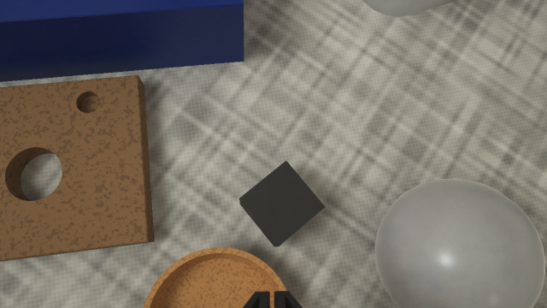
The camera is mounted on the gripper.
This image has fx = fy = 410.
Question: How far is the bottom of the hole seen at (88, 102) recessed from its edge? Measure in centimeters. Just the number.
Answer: 0.6

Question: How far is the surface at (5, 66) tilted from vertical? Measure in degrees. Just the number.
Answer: 0

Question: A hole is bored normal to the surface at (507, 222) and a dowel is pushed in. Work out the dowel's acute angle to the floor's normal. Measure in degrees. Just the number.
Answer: 23

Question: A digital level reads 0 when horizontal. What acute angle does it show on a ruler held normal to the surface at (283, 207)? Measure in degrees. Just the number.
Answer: 90

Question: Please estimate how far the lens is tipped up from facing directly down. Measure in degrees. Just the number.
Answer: 14

